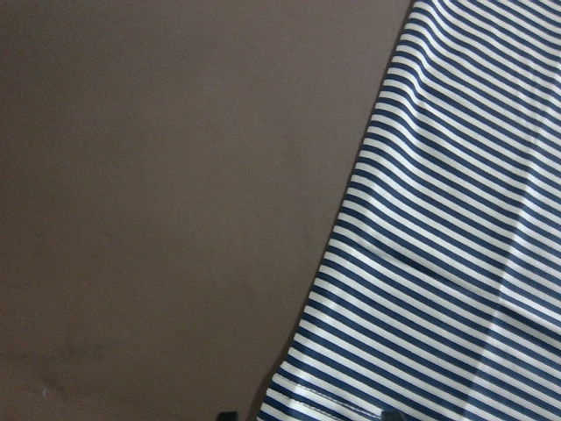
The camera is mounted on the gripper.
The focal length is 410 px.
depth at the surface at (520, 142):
0.202 m
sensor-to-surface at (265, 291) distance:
0.178 m
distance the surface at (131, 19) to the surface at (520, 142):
0.196 m
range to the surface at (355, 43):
0.198 m
